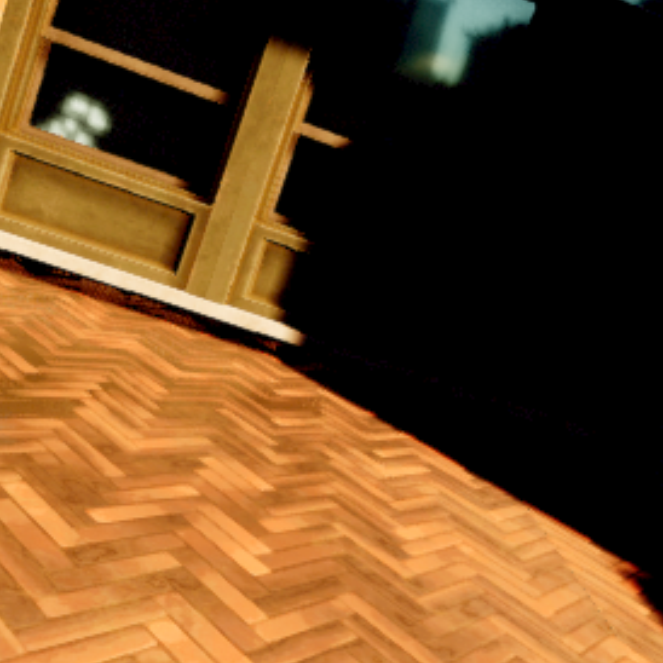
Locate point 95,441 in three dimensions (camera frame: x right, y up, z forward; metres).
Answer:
(-0.81, -0.37, 2.77)

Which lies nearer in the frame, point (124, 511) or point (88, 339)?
point (124, 511)

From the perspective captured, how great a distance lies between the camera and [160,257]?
4.71 m

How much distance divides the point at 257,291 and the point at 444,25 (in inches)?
77.1

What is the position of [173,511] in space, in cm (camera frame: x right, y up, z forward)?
(-48, -55, 245)

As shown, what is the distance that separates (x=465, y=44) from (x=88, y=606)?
12.6ft

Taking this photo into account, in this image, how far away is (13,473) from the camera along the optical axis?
93.1 inches

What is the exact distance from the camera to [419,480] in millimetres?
3496

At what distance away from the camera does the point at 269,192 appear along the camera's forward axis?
4.65 metres

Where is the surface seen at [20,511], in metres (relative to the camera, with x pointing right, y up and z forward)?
(-0.83, -0.48, 2.17)

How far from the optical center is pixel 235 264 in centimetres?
465

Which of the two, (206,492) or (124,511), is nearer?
(124,511)

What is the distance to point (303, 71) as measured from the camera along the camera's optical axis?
175 inches

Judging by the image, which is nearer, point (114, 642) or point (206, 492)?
point (114, 642)

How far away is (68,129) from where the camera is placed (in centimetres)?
465

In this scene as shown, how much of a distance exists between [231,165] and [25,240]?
1241 mm

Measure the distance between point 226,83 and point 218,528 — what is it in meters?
2.98

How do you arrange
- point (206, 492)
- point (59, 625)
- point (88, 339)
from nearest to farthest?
point (59, 625) → point (206, 492) → point (88, 339)

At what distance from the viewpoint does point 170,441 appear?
298 centimetres

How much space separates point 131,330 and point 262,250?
918mm

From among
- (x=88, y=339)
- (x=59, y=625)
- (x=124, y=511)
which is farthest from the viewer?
(x=88, y=339)

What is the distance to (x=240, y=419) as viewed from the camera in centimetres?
347

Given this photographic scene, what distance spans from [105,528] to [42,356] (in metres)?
1.40
